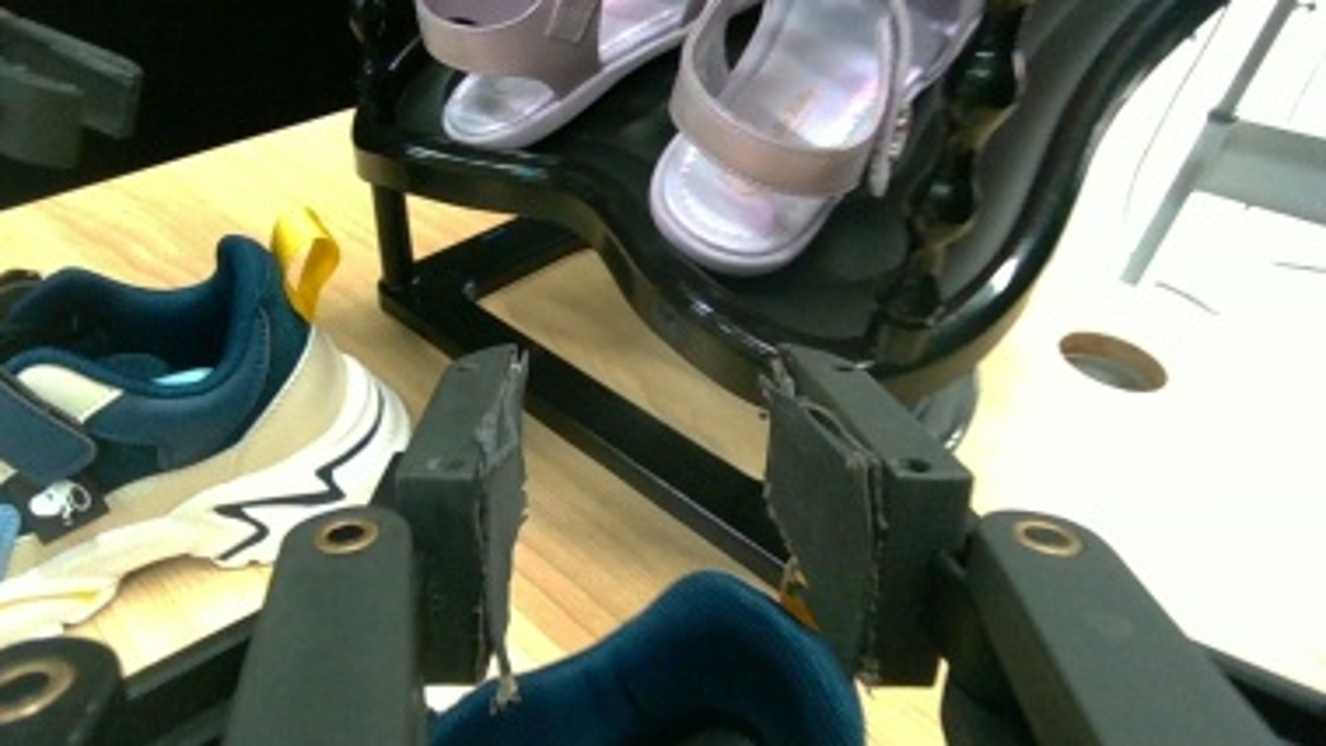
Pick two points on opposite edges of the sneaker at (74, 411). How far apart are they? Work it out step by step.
Real size ≈ 10.4 cm
Opposite edges: (26, 274), (130, 568)
Apparent size = √((130 − 26)² + (568 − 274)²) = 312 px
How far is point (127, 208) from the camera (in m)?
0.48
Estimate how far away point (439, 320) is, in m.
0.37
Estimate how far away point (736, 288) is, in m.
0.23
